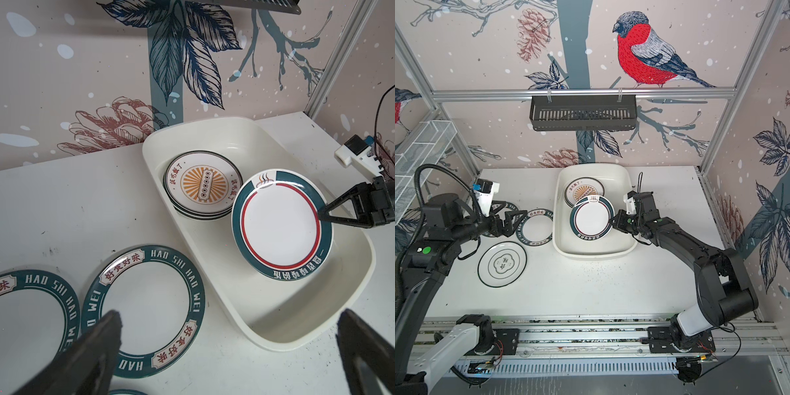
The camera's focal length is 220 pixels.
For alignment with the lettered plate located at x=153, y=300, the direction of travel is left.
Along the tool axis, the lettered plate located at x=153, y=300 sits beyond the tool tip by 19.2 centimetres.
